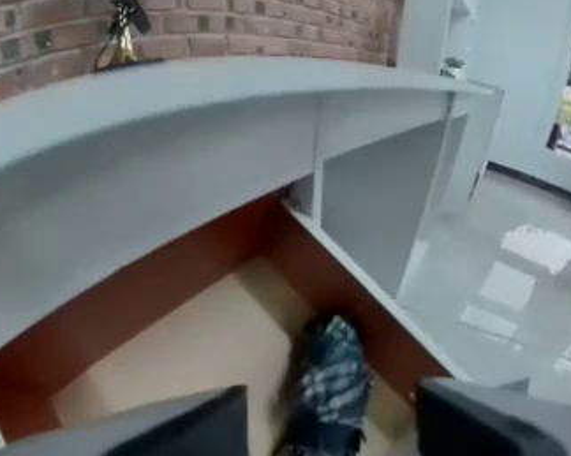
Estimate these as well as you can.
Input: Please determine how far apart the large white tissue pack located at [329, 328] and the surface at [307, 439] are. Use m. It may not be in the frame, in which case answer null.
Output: null
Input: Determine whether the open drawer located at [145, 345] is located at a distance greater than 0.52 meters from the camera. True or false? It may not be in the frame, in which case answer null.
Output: False
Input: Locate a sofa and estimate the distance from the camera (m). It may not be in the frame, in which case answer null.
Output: null
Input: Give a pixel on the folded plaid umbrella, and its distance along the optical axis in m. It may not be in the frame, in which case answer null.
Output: [316, 416], 0.182 meters
